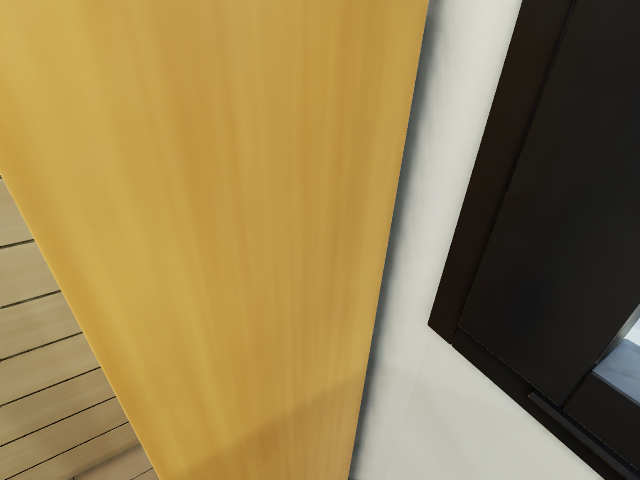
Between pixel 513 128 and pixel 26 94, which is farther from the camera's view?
pixel 513 128

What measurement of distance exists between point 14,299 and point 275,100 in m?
0.941

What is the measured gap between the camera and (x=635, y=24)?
0.582ft

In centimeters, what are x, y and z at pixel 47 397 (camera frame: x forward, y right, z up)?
(99.3, -79.3, -45.8)

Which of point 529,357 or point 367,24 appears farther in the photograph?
point 529,357

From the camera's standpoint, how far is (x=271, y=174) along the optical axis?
10.58 inches

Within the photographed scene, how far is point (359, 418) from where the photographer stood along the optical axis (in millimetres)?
658

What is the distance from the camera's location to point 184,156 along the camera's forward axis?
0.226 m

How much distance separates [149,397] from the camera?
12.36 inches

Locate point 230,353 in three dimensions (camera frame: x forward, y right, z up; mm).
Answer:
(344, -90, -114)

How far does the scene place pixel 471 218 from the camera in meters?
0.304

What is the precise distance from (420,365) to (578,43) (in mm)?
374

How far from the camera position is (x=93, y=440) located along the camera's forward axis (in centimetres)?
116.5

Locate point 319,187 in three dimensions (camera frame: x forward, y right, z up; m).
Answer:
(0.301, 0.000, 0.046)

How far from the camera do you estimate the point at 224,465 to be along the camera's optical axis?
17.38 inches

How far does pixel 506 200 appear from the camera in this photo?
0.864 feet

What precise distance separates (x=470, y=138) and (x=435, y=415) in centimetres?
35.5

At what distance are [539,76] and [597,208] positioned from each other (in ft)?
0.311

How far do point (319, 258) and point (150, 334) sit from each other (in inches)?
6.48

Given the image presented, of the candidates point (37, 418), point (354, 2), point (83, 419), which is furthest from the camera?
point (83, 419)

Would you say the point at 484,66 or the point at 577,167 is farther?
the point at 484,66

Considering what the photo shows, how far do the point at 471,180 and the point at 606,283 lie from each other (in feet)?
0.397

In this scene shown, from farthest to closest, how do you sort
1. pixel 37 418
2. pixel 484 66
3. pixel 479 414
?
pixel 37 418 → pixel 479 414 → pixel 484 66
